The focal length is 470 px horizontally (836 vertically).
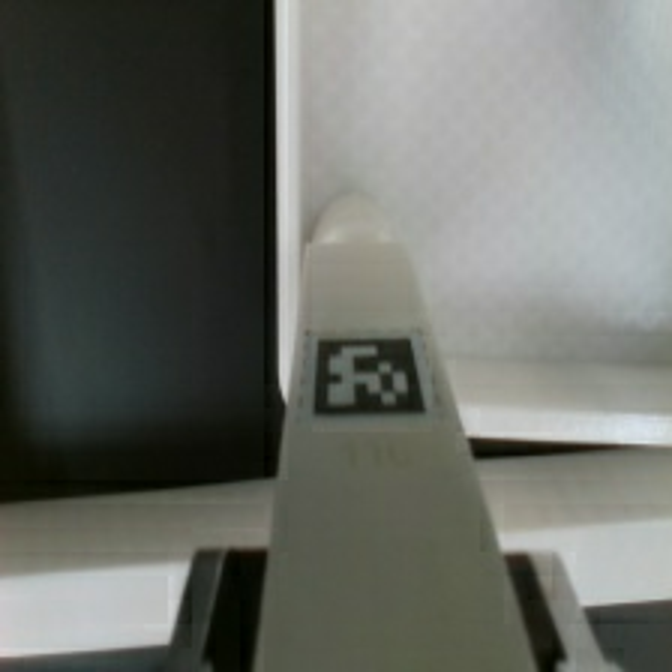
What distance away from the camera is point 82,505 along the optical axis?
198 mm

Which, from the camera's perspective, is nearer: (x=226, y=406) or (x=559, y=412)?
(x=559, y=412)

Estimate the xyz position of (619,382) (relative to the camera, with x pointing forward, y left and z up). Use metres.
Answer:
(0.183, -0.107, -0.011)

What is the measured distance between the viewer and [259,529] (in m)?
0.182

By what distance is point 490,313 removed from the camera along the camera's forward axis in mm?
184

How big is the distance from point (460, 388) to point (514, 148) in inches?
2.08

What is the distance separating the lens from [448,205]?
0.577 feet

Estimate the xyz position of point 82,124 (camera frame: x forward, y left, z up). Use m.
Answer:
(0.172, 0.093, 0.042)

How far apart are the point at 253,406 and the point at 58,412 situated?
7.9 centimetres

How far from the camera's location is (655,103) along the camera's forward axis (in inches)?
6.70

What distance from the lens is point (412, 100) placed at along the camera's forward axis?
16.8cm

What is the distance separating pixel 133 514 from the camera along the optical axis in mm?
192

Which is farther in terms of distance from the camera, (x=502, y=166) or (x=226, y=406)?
(x=226, y=406)

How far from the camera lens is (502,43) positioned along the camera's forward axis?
16.5 cm

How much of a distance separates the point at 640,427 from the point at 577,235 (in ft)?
0.147

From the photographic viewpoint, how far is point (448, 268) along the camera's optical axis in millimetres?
180

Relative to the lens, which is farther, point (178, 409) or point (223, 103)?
point (178, 409)

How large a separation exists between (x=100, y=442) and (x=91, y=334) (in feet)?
0.088

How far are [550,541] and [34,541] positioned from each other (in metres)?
0.198

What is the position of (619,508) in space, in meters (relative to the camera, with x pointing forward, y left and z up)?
(0.178, -0.104, -0.037)

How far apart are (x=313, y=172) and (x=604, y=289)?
0.115m
